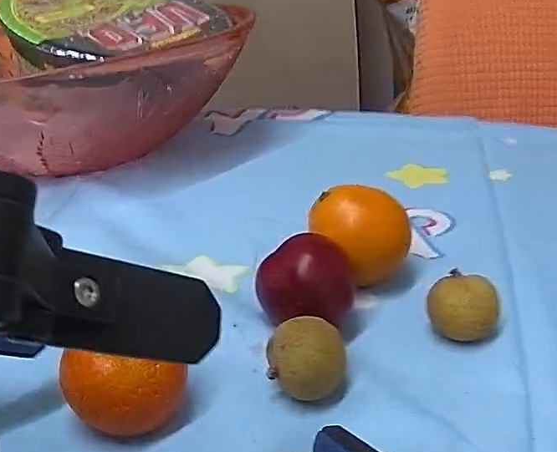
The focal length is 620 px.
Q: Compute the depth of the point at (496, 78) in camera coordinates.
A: Approximately 55.5 centimeters.
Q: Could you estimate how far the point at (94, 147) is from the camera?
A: Approximately 36.5 centimeters.
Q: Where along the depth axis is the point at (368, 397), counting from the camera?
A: Approximately 21.0 centimeters.
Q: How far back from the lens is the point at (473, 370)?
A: Approximately 21.9 centimeters.
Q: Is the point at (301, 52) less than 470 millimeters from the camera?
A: No.
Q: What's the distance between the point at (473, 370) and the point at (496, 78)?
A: Approximately 40.9 centimeters.
